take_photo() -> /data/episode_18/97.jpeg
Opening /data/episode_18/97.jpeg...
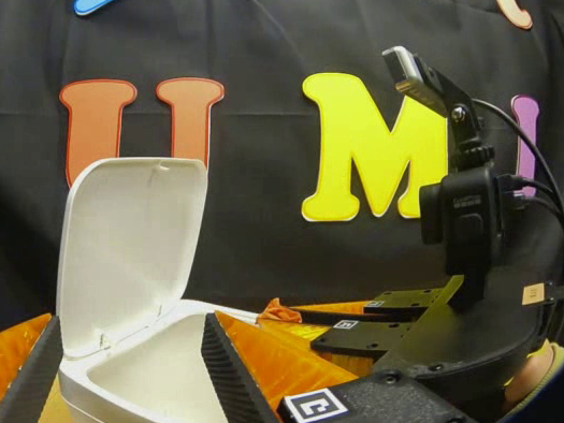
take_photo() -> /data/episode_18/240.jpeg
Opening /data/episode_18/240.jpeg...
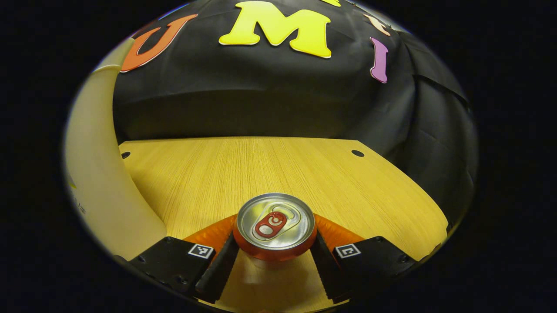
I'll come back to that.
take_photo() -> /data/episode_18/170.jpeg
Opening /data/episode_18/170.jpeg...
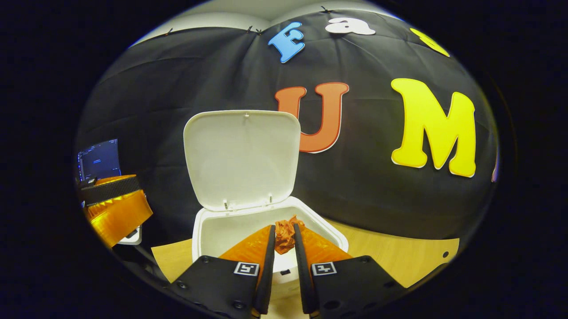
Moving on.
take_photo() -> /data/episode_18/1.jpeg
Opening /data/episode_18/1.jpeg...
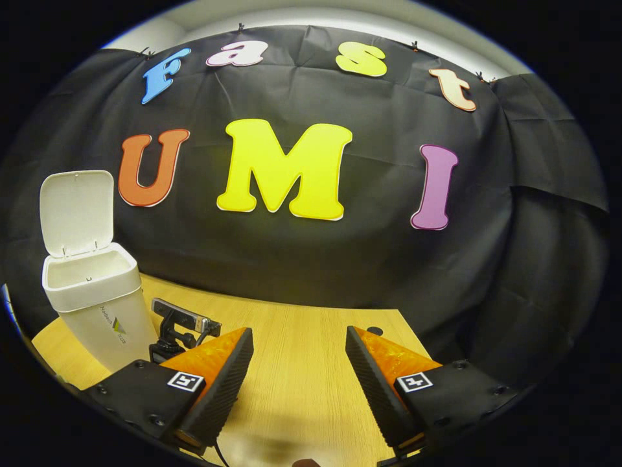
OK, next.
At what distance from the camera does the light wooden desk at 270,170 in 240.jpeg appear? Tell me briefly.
30.9 cm.
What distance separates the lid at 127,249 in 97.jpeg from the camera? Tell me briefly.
Estimated at 25.0 cm.
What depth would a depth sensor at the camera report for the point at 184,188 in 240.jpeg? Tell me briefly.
About 22.2 cm.
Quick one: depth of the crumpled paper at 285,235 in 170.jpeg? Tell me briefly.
Close to 13.0 cm.
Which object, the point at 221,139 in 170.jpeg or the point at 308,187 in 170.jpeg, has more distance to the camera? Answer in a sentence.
The point at 308,187 in 170.jpeg is the farther one.
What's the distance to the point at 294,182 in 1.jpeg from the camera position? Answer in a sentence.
The camera is 56.2 cm from the point at 294,182 in 1.jpeg.
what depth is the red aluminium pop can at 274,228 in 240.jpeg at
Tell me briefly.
Roughly 9.2 cm.
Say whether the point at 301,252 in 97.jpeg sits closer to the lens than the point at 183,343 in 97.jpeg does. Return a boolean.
False
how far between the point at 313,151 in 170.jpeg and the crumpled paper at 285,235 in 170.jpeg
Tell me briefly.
Somewhere around 42.3 cm.
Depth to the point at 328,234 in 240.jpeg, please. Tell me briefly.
9.7 cm or so.
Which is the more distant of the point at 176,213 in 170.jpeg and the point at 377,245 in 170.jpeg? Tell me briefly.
The point at 176,213 in 170.jpeg, I'd say.
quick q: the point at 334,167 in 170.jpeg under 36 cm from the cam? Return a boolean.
False
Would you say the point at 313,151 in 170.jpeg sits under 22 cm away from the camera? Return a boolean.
False
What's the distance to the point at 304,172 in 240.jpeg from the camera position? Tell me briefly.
Roughly 31.5 cm.
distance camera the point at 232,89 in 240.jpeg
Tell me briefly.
Approximately 32.3 cm.
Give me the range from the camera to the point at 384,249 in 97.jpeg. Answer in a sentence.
The camera is 67.9 cm from the point at 384,249 in 97.jpeg.
